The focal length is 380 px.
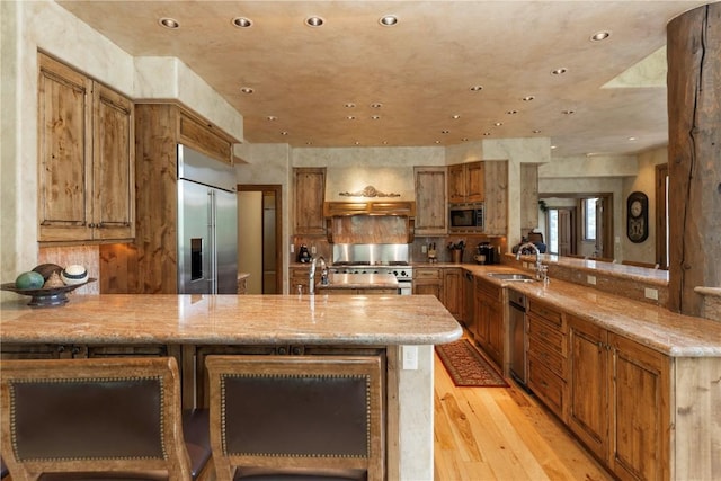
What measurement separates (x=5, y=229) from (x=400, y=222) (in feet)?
17.0

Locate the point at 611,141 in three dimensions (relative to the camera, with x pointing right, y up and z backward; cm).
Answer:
(380, 150, -583)

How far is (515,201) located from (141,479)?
18.3 feet

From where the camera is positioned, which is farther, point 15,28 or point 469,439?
point 469,439

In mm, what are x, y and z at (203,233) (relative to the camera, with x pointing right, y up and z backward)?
(-1407, 61, -3441)

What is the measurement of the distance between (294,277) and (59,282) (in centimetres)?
391

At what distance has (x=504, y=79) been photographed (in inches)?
136

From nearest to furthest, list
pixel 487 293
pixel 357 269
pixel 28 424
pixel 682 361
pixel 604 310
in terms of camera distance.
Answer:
pixel 28 424, pixel 682 361, pixel 604 310, pixel 487 293, pixel 357 269

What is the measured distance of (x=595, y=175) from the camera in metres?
7.13

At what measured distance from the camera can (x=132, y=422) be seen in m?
1.14

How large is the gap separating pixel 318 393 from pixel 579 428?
2.20 meters

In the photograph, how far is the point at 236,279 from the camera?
13.7 feet

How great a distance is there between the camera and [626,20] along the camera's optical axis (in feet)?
8.17

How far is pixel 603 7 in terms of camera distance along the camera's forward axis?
2361 millimetres

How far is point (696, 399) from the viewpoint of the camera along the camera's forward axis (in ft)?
5.63

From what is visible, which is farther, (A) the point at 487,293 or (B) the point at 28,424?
(A) the point at 487,293

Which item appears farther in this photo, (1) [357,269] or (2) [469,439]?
(1) [357,269]

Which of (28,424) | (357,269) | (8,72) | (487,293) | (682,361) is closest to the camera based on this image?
(28,424)

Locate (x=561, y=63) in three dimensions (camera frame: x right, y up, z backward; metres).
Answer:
(1.64, 1.44, -3.13)

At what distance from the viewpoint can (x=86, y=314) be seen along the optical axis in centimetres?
183

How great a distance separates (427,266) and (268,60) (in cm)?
395

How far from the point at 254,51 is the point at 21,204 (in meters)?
1.80

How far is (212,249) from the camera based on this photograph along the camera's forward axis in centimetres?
360
